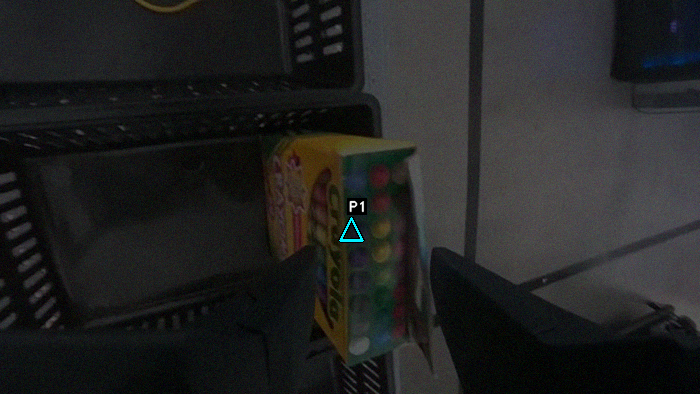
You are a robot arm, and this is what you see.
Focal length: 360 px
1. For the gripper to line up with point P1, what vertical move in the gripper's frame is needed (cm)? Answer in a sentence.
Nudge it 0.9 cm up.
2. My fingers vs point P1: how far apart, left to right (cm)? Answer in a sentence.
I'd say 1.0 cm to the left.
